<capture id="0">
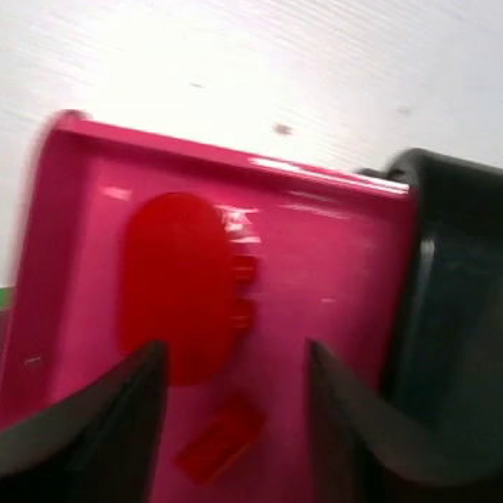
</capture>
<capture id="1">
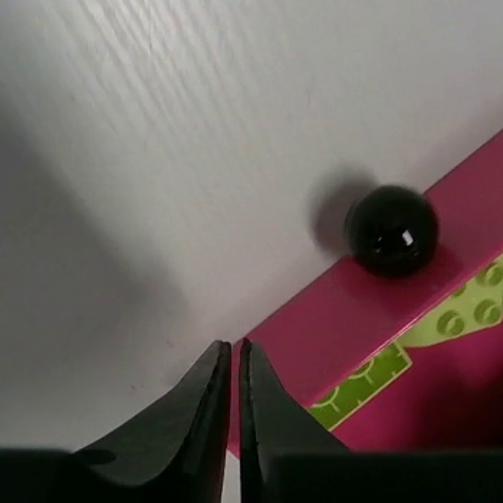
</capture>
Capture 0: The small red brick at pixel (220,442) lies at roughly 210 millimeters from the camera.
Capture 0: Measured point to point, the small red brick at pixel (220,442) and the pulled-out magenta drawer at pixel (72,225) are 97 millimeters apart.
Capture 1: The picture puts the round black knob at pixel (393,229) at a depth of 175 millimeters.
